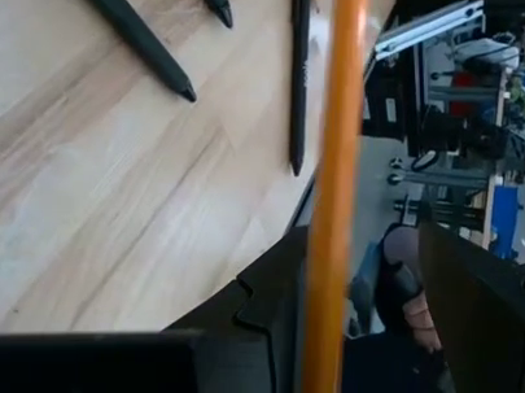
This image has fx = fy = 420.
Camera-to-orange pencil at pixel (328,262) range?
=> Roughly 81 millimeters.
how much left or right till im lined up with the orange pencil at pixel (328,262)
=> Left 9 millimeters.
